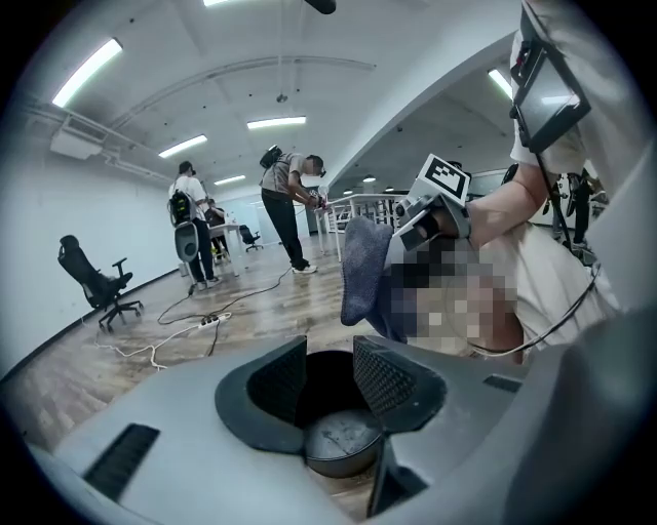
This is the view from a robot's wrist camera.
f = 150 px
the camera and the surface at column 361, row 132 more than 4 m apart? No.
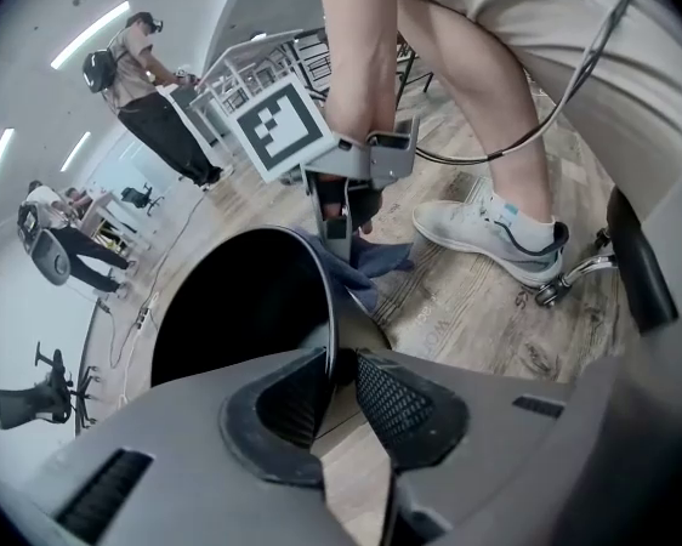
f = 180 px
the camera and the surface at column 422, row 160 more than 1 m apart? No.
